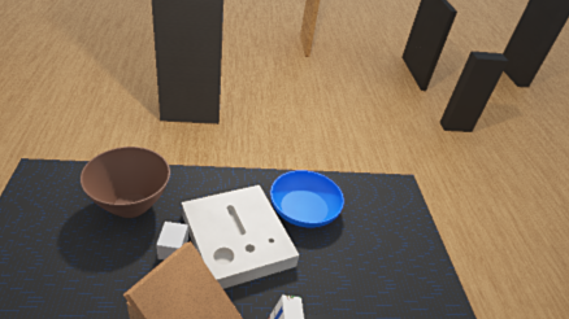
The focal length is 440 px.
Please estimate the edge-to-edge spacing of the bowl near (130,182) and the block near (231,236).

1.6 inches

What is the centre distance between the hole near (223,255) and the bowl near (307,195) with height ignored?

8.6 inches

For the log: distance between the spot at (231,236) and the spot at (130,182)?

9.7 inches

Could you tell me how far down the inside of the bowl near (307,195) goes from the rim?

1.3 inches

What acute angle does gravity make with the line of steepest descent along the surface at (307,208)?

90 deg

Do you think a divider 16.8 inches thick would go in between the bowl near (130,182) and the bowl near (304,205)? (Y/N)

N

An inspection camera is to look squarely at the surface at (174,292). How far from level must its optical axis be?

47 deg

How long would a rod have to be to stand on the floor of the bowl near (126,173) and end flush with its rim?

3.3 inches

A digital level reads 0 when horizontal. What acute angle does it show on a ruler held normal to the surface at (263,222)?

90 deg

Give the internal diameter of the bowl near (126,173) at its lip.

5.9 inches

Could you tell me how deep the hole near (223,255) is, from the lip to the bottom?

0.6 inches

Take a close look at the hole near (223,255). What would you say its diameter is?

1.4 inches

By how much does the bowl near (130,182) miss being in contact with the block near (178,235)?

1.6 inches

